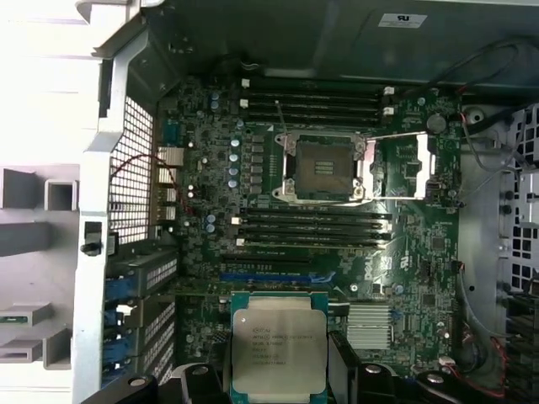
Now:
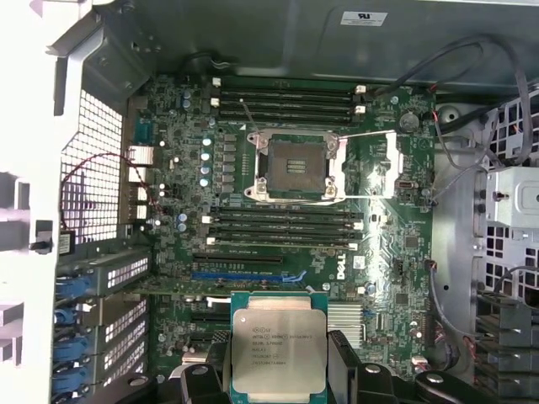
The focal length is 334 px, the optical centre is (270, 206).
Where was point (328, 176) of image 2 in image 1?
[355, 177]
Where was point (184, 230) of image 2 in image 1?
[212, 231]
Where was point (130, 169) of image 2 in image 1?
[161, 170]
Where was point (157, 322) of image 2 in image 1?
[185, 323]
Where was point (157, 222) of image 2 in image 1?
[186, 223]
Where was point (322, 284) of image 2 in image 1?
[350, 284]
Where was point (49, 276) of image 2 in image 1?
[98, 278]
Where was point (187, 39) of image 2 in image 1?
[221, 40]
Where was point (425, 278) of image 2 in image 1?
[452, 278]
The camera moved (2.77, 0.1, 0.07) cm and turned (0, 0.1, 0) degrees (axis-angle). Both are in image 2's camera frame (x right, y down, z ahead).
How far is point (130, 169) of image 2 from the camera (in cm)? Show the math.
Same point in image 1: (161, 170)
Lens distortion: small
Without the rotation = (161, 170) rotated by (0, -0.1, 0) degrees = (160, 170)
Disparity in x = 160 - 130 = 30 px
Pixels from centre = 160 - 270 = -110 px
Depth = (focal length × move right - pixels from centre × move ahead) / disparity = (334 × 2.77 - (-110) × 0.07) / 30 = (925.18 - (-7.7)) / 30 = 932.88 / 30 = 31.1 cm
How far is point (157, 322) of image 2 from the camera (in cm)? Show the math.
Same point in image 1: (185, 323)
Lens distortion: small
Without the rotation = (185, 323) rotated by (0, -0.1, 0) degrees = (184, 323)
Disparity in x = 184 - 157 = 27 px
Pixels from centre = 184 - 270 = -86 px
Depth = (focal length × move right - pixels from centre × move ahead) / disparity = (334 × 2.77 - (-86) × 0.07) / 27 = (925.18 - (-6.02)) / 27 = 931.2 / 27 = 34.5 cm
